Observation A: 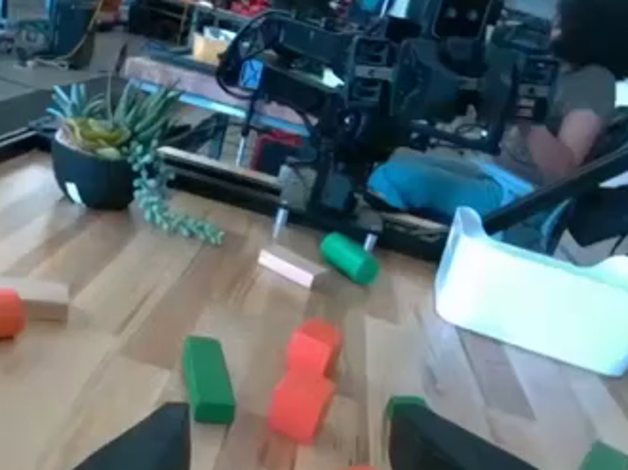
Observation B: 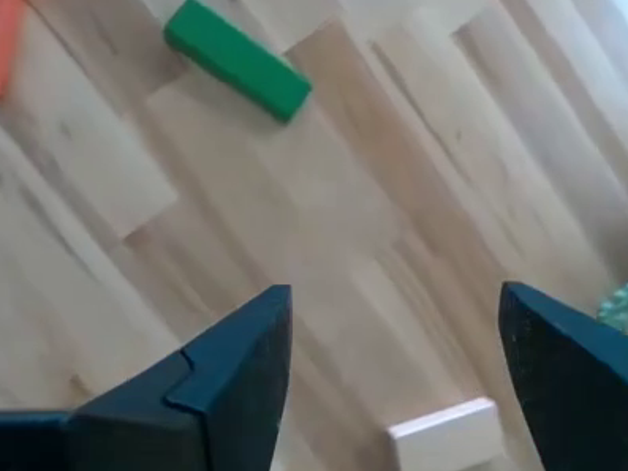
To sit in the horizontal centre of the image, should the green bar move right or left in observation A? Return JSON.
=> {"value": "right"}
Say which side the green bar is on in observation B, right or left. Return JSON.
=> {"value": "left"}
